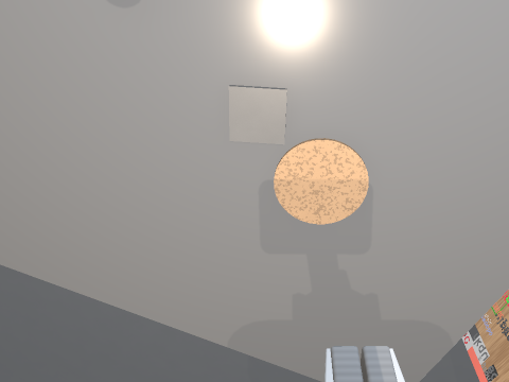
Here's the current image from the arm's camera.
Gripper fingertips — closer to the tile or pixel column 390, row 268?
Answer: tile
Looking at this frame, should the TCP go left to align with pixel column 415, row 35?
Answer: no
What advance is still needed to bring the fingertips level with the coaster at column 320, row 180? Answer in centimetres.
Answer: 26.3
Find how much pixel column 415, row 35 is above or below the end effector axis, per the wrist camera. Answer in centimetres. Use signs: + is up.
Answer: +4.0
